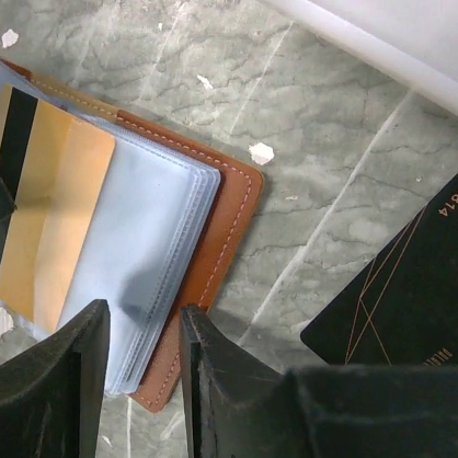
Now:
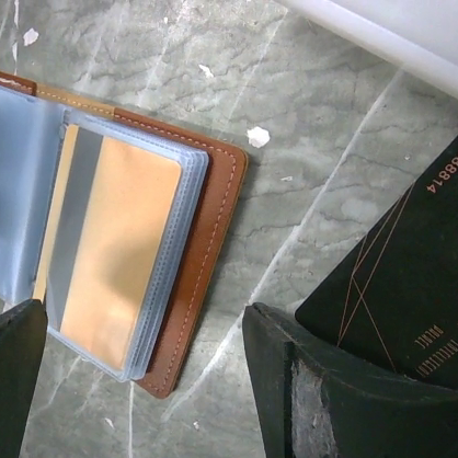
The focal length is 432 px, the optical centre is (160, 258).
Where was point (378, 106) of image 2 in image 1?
[389, 126]
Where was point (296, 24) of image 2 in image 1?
[302, 36]
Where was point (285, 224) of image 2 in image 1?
[290, 244]
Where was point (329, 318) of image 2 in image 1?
[335, 339]
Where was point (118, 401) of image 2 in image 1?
[115, 419]
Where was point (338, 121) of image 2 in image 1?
[346, 139]
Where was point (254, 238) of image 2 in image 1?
[258, 258]
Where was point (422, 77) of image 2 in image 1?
[448, 107]
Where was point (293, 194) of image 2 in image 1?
[298, 214]
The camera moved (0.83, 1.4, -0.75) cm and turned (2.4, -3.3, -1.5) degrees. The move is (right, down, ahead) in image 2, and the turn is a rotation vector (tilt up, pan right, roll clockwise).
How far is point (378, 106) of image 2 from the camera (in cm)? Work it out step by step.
In image 1: (389, 126)
Lens distortion: small
With the camera's turn undone = (389, 126) rotated by (-2.4, 3.3, 1.5) degrees = (422, 148)
Parallax in x = 422 − 378 = 44 px
Pixels from centre = 422 − 160 = 262 px
Depth = (focal length × move right − pixels from centre × move ahead) ÷ parallax = (432 × 0.83 − 262 × (-0.75)) ÷ 44 = (358.56 − (-196.5)) ÷ 44 = 555.06 ÷ 44 = 12.6 cm
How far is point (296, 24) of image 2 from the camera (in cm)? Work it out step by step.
In image 1: (302, 36)
Lens distortion: small
With the camera's turn undone = (302, 36) rotated by (-2.4, 3.3, 1.5) degrees = (332, 58)
Parallax in x = 332 − 296 = 36 px
Pixels from centre = 332 − 160 = 172 px
Depth = (focal length × move right − pixels from centre × move ahead) ÷ parallax = (432 × 0.83 − 172 × (-0.75)) ÷ 36 = (358.56 − (-129)) ÷ 36 = 487.56 ÷ 36 = 13.5 cm
